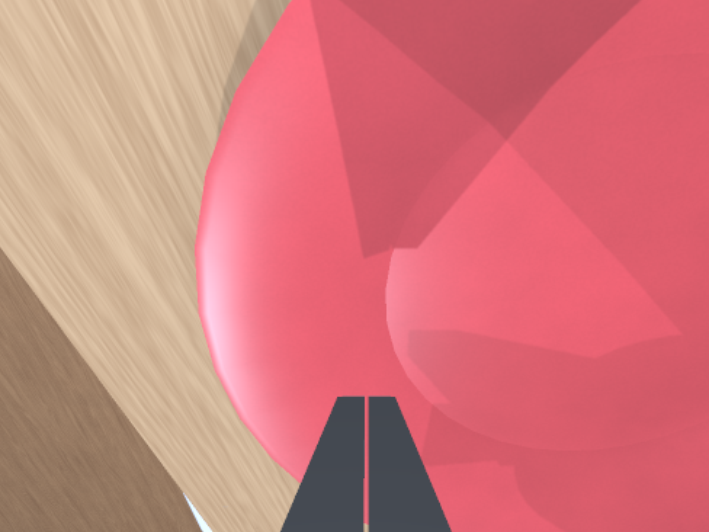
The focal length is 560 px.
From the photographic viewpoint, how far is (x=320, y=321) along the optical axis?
6.27 inches

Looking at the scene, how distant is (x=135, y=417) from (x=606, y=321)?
0.159 metres

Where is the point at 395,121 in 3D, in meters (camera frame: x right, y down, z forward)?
(0.009, -0.032, 0.128)

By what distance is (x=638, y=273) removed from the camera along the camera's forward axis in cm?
15.5

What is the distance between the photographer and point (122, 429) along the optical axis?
1452 millimetres

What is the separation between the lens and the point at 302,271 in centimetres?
14.9

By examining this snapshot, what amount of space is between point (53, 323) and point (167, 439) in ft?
4.017

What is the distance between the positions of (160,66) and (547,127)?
0.299ft

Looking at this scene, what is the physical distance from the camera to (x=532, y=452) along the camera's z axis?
195 millimetres

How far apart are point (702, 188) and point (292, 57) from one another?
0.347 ft

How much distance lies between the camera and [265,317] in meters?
0.154

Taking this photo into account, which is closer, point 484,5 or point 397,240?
point 484,5

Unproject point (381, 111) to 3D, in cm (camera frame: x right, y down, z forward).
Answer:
(0.6, -3.4, 12.6)

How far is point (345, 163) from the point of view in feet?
0.436

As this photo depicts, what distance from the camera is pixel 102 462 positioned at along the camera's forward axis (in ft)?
5.007
